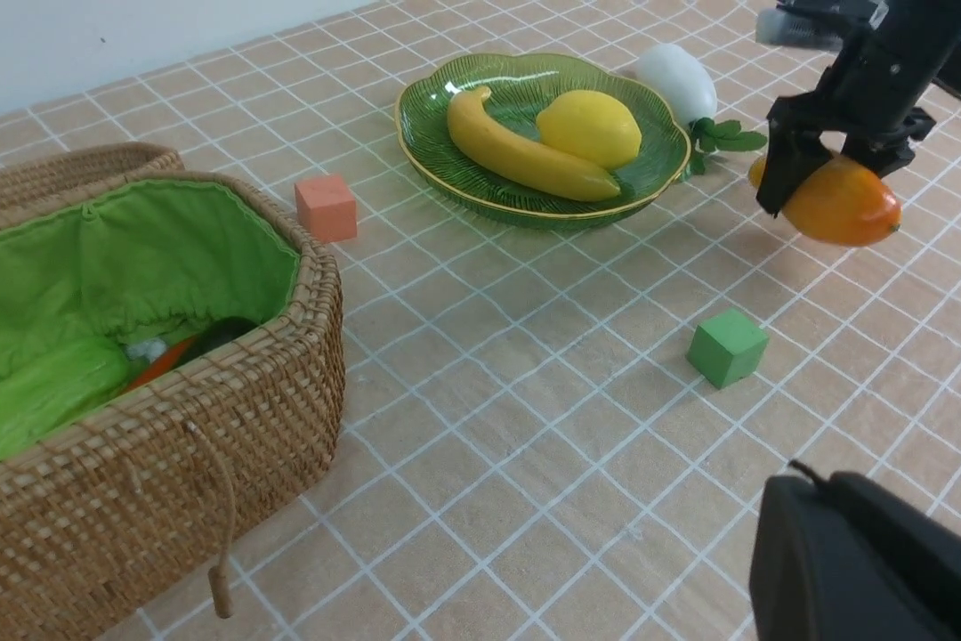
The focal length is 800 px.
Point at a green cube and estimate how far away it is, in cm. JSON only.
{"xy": [729, 344], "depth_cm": 54.6}
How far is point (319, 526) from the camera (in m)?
0.455
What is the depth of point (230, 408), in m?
0.369
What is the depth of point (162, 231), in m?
0.463
